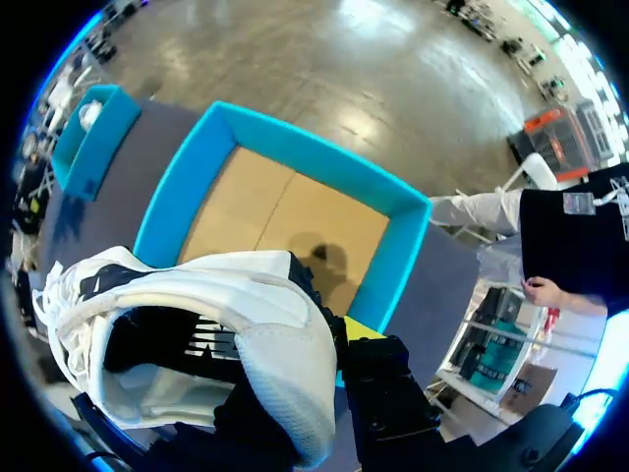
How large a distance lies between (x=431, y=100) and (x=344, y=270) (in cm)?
199.6

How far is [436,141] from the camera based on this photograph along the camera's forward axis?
1.406m

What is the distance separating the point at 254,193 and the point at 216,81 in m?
1.649

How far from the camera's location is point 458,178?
4.647 feet

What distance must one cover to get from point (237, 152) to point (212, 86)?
1526mm

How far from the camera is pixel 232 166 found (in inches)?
14.33

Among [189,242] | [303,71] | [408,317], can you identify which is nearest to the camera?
[189,242]

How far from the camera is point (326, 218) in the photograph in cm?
39.0

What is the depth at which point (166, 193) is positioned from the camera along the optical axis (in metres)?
0.233

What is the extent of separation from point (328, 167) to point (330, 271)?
18.8cm

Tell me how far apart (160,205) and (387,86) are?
1.894 metres

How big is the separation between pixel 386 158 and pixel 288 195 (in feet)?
3.787

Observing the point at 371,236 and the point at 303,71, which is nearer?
the point at 371,236

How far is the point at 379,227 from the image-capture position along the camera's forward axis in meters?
0.406

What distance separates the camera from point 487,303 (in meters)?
1.087

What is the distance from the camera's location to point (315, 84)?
1.261 m

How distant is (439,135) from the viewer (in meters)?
1.419

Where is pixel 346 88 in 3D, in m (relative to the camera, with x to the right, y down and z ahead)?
(0.143, -1.200, 1.300)

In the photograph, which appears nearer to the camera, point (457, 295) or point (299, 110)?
point (457, 295)

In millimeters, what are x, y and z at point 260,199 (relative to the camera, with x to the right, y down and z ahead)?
(-127, -81, 372)

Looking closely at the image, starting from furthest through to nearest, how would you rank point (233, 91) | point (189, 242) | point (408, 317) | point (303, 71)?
point (303, 71)
point (233, 91)
point (408, 317)
point (189, 242)

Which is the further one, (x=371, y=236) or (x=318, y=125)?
(x=318, y=125)

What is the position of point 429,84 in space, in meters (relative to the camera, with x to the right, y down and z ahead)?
(1.048, -1.626, 1.476)
